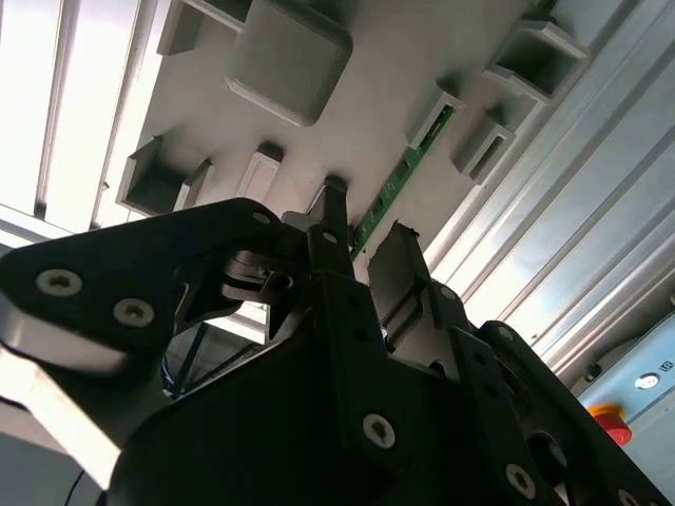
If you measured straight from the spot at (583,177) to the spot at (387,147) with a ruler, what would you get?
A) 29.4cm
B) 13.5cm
B)
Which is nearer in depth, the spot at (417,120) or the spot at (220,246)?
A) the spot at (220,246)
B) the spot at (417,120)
A)
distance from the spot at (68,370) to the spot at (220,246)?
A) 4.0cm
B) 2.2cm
A)
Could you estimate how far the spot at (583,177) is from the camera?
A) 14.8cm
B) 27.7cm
B)
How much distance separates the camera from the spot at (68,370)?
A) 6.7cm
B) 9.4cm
A)
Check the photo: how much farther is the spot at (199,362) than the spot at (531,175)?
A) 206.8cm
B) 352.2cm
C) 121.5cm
C)
